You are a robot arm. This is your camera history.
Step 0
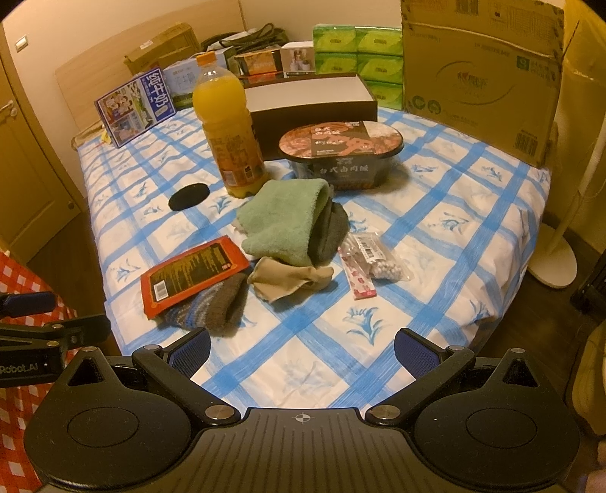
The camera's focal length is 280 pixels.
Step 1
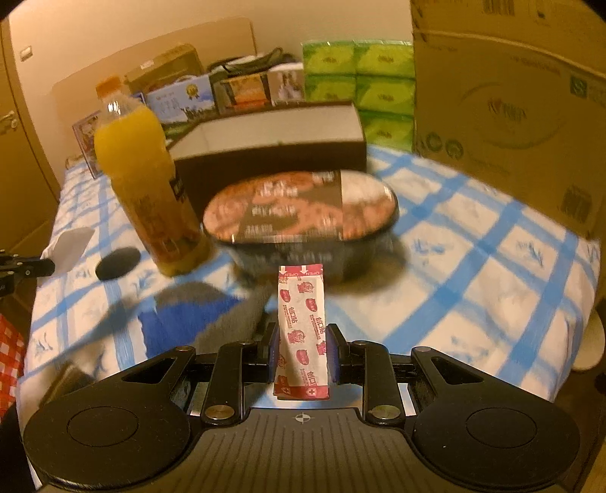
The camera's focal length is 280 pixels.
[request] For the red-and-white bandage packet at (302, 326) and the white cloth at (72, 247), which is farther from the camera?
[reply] The white cloth.
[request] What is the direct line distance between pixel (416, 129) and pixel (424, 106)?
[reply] Roughly 0.060 m.
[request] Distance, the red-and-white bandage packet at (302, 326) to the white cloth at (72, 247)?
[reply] Roughly 0.260 m.
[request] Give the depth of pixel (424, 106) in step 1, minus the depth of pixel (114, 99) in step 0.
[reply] -0.281 m.
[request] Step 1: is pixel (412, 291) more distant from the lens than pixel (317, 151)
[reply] Nope.
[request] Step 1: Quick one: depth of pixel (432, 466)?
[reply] Roughly 0.039 m.
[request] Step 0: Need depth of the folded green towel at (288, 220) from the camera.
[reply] Roughly 0.368 m.
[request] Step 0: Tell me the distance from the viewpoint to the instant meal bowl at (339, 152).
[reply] Roughly 0.414 m.
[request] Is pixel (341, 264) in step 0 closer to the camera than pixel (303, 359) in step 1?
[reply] Nope.
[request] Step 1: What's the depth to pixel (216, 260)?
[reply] Roughly 0.376 m.
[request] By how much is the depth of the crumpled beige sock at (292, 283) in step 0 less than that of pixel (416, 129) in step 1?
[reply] 0.168 m.
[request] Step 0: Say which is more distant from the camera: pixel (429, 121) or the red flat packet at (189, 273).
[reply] Pixel (429, 121).
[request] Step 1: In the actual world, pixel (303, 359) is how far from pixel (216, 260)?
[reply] Roughly 0.272 m.
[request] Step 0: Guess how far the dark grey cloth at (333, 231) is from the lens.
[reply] Roughly 0.398 m.
